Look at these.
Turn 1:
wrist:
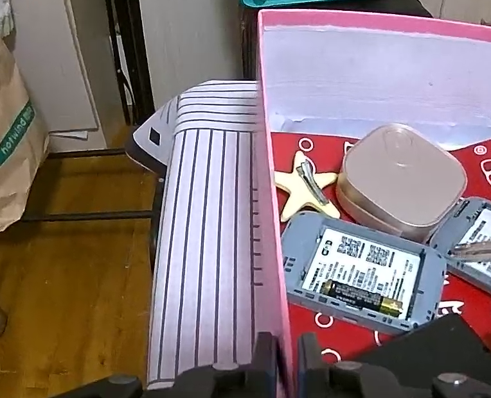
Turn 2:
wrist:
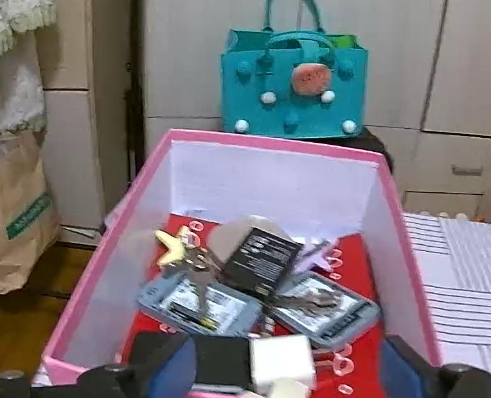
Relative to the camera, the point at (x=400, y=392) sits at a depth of 10.8 cm.
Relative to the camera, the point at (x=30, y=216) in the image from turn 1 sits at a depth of 109.9 cm.
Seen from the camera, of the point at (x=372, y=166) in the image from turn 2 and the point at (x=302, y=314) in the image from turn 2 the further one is the point at (x=372, y=166) in the image from turn 2.
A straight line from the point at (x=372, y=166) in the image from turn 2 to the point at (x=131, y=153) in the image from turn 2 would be 118.8 cm long.
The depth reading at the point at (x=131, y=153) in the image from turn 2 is 152.7 cm.
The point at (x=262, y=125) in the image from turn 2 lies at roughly 101.0 cm from the camera.
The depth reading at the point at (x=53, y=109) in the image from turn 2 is 127.6 cm.
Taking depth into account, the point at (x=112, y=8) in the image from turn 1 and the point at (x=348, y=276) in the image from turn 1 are 115.6 cm apart.
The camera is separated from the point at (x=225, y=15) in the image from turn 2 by 105.5 cm.
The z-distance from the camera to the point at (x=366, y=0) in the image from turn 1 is 84.5 cm.
